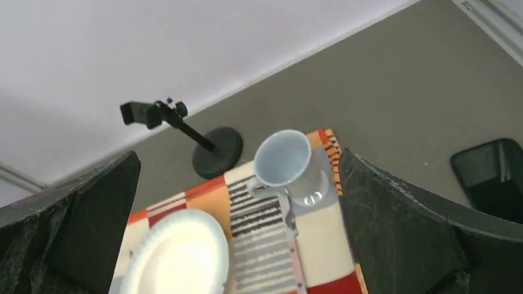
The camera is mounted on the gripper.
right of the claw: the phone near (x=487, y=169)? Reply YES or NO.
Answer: YES
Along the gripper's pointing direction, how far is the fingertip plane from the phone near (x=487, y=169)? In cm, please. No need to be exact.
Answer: For the fingertips to be even with the phone near (x=487, y=169), the arm must advance 12 cm.
